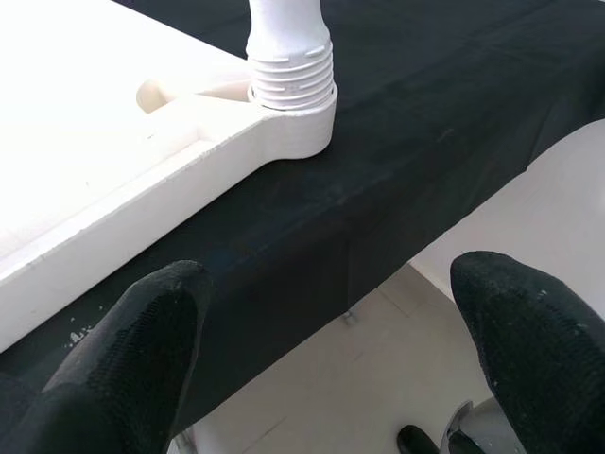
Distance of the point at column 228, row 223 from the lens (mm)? 218 millimetres
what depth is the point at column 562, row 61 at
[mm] 324 millimetres
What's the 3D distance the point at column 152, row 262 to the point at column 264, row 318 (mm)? 71 millimetres
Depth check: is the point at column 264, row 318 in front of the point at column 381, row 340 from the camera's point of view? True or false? True
